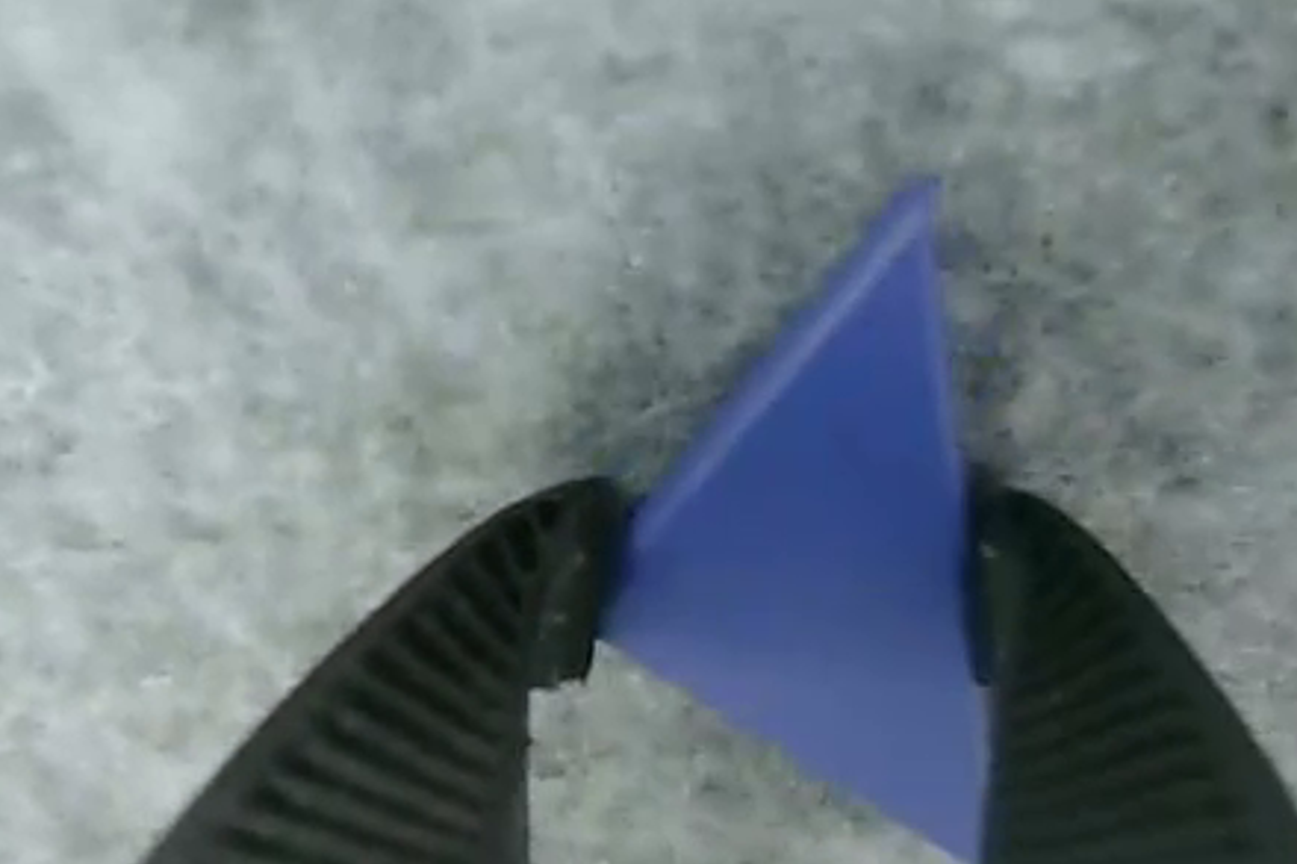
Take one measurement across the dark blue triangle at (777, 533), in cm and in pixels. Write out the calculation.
True size ~ 2.9 cm
Edges: (623, 544), (967, 520)
Size in pixels = sqrt((967 - 623)**2 + (544 - 520)**2) = 345 px
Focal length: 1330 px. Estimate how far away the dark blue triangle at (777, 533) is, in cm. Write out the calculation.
Distance = focal length * true size / size in pixels = 1330 * 2.9 / 345 = 11.2 cm
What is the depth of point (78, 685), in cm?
12.6
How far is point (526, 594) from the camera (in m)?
0.103
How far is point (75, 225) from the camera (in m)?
0.109
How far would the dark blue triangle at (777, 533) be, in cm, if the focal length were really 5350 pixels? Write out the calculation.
Distance = focal length * true size / size in pixels = 5350 * 2.9 / 345 = 45.0 cm
